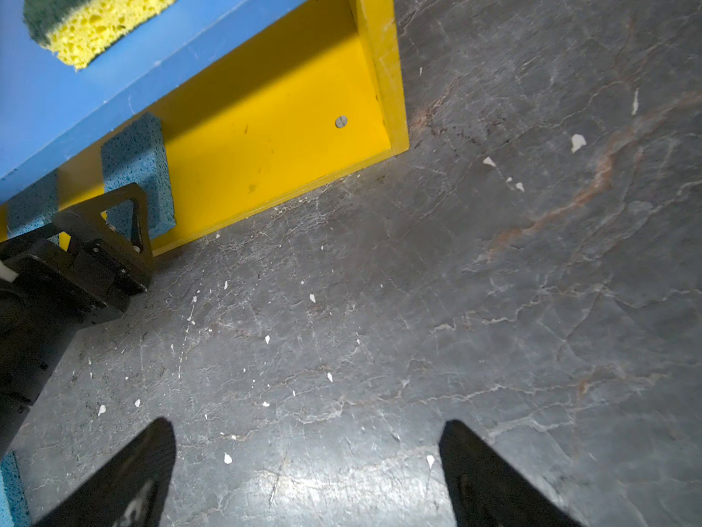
Input: Depth of the spot at x=324, y=430 from the viewer?
Output: 21.6 cm
Input: Which is farther out, the spot at x=478, y=109 or the spot at x=243, y=97?
Output: The spot at x=243, y=97
Input: How far away does the spot at x=506, y=507 sit from the point where this was shot?
Output: 7.1 cm
Input: Estimate the distance that separates the spot at x=478, y=109 and the spot at x=206, y=189.
Output: 22.8 cm
Input: What's the z-distance of the spot at x=206, y=189 from the camera?
Output: 25.9 cm
Input: Camera distance of the spot at x=489, y=145?
Output: 21.5 cm
Input: What's the distance from my viewpoint to the spot at x=659, y=54?
Output: 19.9 cm
